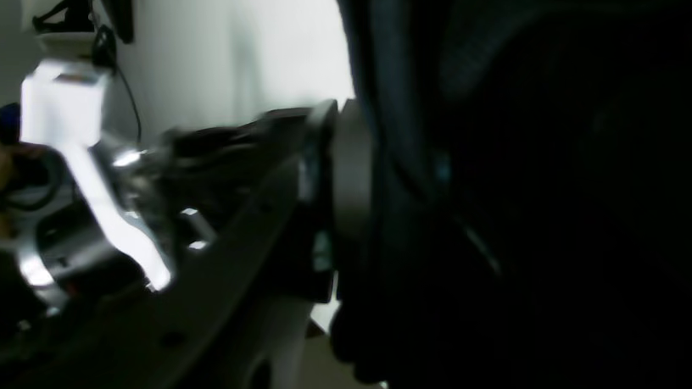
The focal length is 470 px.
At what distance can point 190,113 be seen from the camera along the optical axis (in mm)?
522

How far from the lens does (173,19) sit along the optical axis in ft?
1.78

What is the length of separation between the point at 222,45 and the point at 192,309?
0.39 m

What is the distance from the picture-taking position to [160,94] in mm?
627

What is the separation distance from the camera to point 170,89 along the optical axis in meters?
0.58

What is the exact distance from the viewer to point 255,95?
1.194 feet

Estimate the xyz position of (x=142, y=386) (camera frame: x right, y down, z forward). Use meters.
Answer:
(-0.021, 0.020, 0.052)

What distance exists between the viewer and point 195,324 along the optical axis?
64 millimetres

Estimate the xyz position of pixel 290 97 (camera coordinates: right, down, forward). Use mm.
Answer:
(-36, -66, 313)

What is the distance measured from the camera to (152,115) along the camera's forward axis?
26.66 inches

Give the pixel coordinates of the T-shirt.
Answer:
(606,126)

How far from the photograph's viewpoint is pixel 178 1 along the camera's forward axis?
51.6 cm
